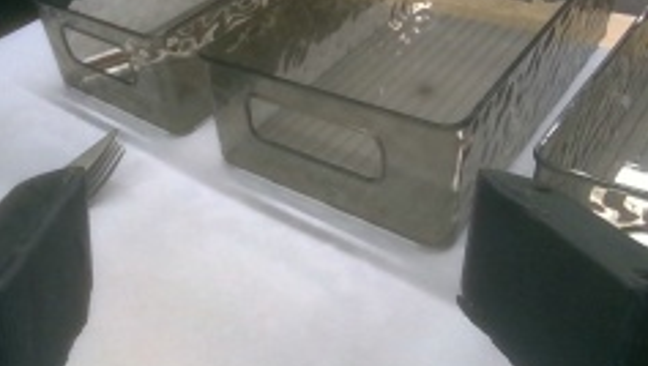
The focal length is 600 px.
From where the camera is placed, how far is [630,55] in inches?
12.81

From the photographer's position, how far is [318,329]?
0.904 feet

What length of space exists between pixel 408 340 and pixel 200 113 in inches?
8.33

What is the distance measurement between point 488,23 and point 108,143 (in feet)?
1.000

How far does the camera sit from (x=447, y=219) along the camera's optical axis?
0.294 m

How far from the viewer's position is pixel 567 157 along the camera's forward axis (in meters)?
0.283

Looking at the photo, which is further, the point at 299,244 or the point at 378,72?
the point at 378,72

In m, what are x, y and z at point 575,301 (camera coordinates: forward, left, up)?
(0.082, -0.031, -0.015)

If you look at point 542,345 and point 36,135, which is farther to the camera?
point 36,135

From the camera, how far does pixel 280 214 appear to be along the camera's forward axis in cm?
33.3

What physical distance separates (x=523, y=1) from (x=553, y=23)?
6.42 inches

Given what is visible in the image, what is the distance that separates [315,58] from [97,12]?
192mm

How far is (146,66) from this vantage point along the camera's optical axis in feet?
1.199

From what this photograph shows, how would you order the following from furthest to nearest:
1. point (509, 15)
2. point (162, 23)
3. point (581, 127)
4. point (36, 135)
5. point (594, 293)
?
1. point (162, 23)
2. point (509, 15)
3. point (36, 135)
4. point (581, 127)
5. point (594, 293)

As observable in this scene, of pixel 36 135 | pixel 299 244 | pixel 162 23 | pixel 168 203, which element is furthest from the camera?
pixel 162 23

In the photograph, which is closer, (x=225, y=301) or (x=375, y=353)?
(x=375, y=353)

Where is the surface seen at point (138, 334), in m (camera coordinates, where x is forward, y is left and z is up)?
(0.274, 0.088, -0.072)

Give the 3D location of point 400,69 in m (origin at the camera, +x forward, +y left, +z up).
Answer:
(0.439, -0.053, 0.082)

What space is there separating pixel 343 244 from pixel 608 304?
0.240m

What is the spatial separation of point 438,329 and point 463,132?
0.087m

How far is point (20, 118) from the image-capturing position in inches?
16.74

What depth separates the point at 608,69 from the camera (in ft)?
0.957

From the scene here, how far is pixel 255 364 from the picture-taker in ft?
0.860
